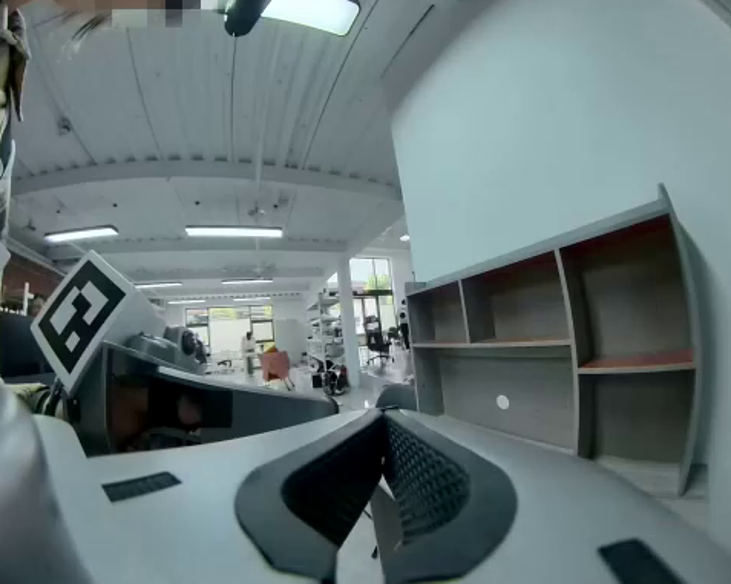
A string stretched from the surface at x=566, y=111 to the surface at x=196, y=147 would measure 2661 millimetres.
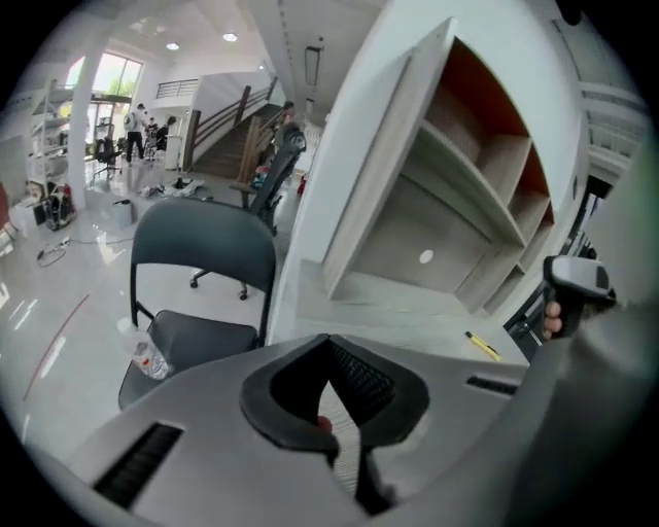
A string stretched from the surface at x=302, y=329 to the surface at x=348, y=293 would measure 149 millimetres.
